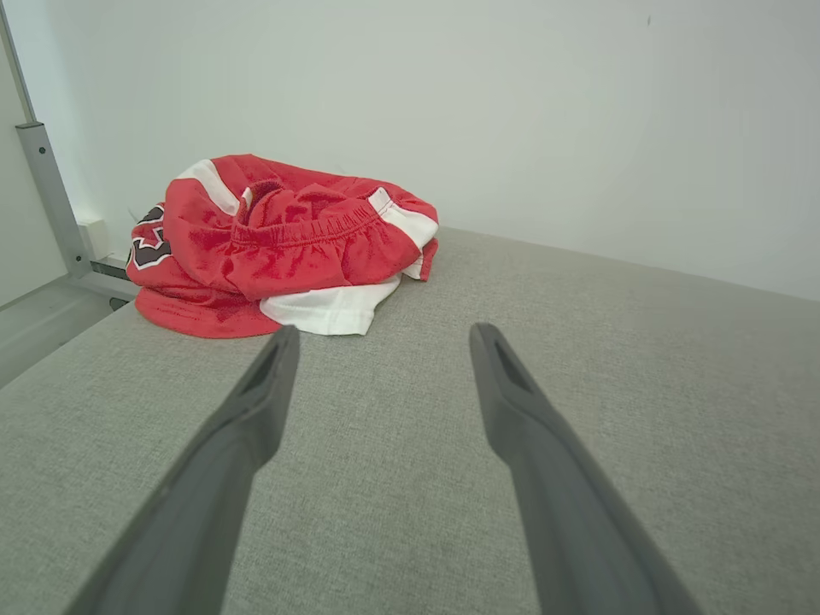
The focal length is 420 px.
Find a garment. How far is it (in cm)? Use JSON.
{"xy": [278, 244], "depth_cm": 31.6}
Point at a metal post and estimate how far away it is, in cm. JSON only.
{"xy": [49, 202], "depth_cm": 79.2}
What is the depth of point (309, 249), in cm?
31.5
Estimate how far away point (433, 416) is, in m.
0.247
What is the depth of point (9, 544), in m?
0.198
